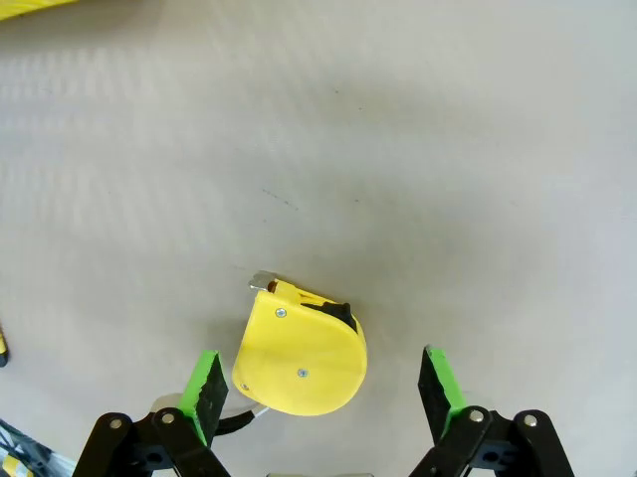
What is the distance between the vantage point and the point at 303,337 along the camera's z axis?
0.15 m

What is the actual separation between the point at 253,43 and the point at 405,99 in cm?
6.6

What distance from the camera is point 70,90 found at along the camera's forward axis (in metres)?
0.14

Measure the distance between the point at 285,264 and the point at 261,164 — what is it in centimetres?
4.5

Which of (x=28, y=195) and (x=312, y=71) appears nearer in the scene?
(x=312, y=71)

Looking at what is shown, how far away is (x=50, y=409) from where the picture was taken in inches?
8.26

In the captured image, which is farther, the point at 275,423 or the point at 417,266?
the point at 275,423

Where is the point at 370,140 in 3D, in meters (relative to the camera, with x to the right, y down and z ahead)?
(0.021, -0.044, 0.140)

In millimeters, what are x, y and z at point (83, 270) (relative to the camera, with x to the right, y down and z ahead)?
(-127, 12, 166)

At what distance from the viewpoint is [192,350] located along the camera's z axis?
6.97 inches

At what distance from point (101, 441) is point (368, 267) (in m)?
0.12

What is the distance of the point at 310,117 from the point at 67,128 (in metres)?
0.12

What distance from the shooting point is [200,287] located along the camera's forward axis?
16.5 cm

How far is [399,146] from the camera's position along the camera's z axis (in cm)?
14.0

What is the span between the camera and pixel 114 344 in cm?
18.0

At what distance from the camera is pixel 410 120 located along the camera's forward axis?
0.14m

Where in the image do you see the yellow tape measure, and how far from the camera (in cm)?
(301,356), 14.9 cm
